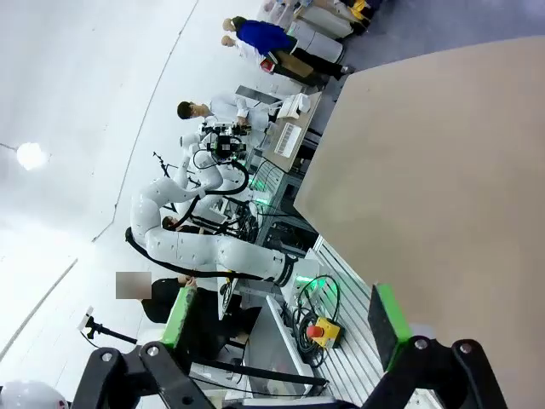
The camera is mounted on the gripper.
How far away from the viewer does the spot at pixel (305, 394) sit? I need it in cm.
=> 88.0 centimeters.
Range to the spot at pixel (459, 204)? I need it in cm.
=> I'd estimate 47.4 centimeters.
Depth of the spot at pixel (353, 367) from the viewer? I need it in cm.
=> The camera is 78.1 centimeters from the spot at pixel (353, 367).
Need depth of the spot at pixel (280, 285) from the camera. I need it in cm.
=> Roughly 114.5 centimeters from the viewpoint.
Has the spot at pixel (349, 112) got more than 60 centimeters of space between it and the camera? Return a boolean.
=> True
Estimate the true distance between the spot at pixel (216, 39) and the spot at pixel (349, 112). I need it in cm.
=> It's about 313.1 centimeters.
